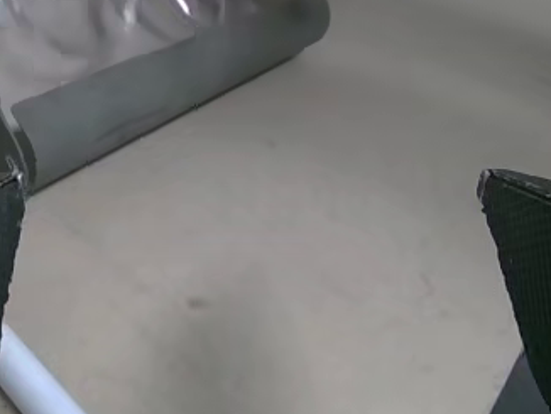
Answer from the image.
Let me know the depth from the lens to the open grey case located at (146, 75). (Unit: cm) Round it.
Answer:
19
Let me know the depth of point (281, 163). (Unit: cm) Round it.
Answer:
21
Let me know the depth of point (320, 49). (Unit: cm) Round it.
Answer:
26
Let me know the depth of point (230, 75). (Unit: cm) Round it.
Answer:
22
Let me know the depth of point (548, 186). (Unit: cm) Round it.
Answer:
9
